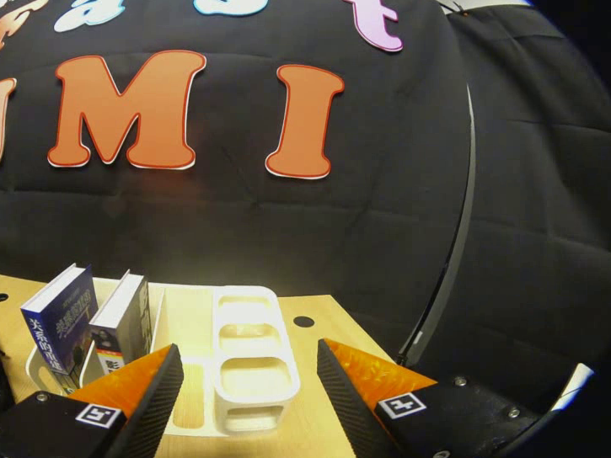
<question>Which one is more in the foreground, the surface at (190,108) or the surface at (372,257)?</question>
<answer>surface at (190,108)</answer>
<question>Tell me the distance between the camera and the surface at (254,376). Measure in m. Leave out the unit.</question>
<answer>0.249</answer>
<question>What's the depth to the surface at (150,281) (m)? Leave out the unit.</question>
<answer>0.577</answer>
